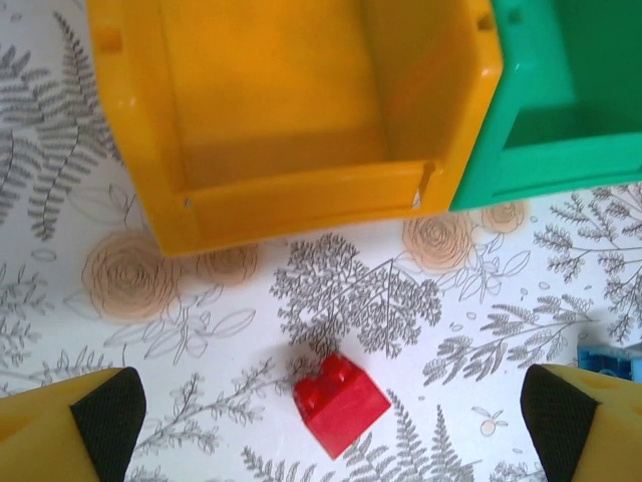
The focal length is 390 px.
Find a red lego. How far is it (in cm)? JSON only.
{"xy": [342, 404], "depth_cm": 15.6}
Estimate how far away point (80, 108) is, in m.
0.171
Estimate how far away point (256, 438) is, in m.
0.176
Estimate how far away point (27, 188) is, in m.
0.164
